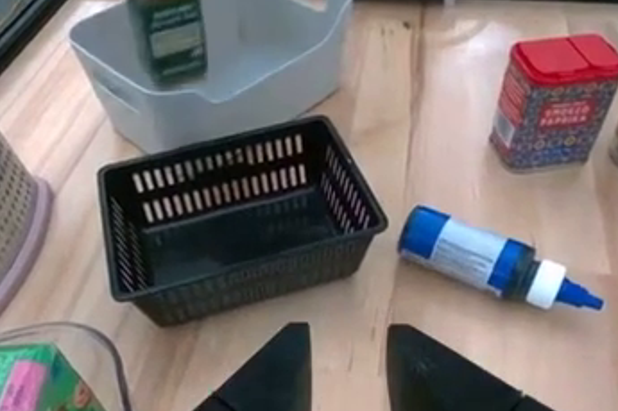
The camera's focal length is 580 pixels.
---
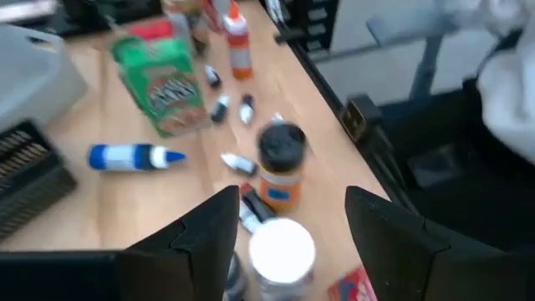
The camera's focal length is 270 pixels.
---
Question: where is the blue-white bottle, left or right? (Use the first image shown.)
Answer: right

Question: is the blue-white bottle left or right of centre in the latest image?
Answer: left

